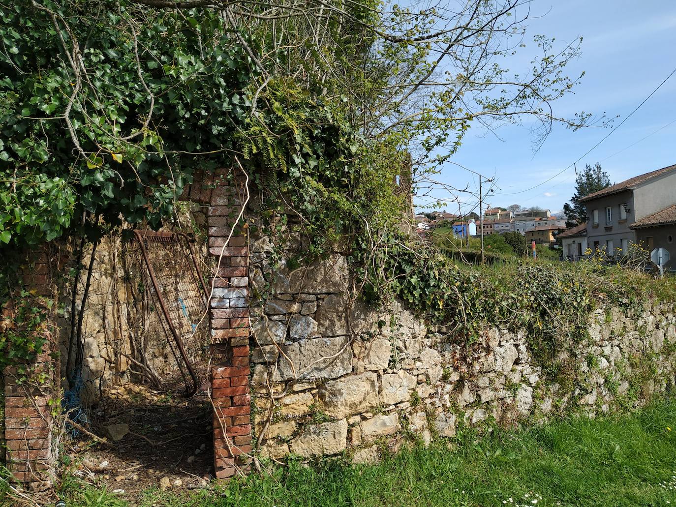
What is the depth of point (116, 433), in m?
4.531
